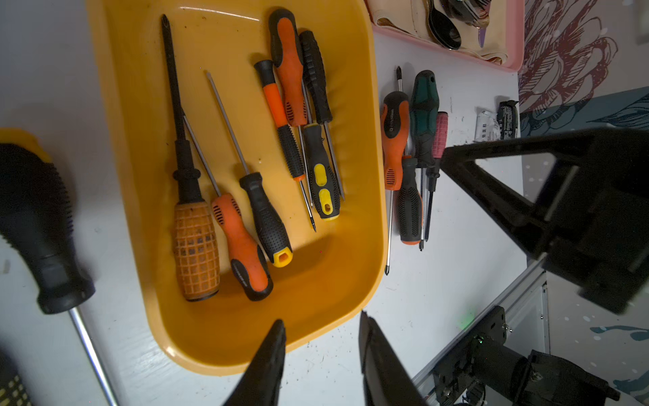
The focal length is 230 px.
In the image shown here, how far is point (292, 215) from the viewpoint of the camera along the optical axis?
213 millimetres

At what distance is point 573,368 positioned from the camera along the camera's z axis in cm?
28.9

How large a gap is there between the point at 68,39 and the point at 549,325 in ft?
2.990

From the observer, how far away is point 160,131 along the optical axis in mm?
159

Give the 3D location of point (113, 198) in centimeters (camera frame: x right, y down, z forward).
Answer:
(-14.0, 0.0, 15.2)

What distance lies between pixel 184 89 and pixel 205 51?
0.105ft

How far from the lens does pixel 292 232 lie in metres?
0.214

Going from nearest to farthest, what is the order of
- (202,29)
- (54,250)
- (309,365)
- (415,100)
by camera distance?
(54,250)
(202,29)
(309,365)
(415,100)

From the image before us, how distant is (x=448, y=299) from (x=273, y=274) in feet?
0.951

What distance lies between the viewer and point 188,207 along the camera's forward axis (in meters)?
0.155

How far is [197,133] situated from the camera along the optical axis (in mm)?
171

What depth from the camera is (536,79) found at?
47.0cm

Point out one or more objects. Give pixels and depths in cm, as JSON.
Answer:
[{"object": "storage box", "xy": [115, 105], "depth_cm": 10.2}]

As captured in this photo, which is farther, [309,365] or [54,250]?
[309,365]

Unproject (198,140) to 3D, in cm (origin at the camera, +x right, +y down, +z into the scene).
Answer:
(-9.4, -4.1, 17.2)

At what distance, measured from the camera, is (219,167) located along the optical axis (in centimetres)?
18.0

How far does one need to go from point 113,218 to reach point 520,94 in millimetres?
703

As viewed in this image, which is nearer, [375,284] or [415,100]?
[375,284]
